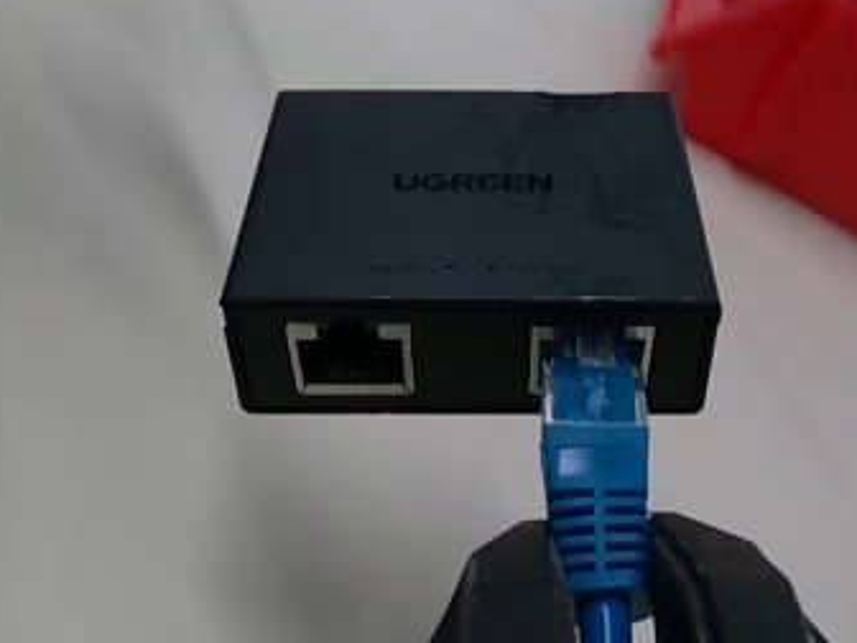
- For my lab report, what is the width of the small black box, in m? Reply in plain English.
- To fit around the small black box, the fingers should spread 0.056m.
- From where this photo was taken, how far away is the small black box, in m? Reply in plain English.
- The z-distance from the camera to the small black box is 0.120m.
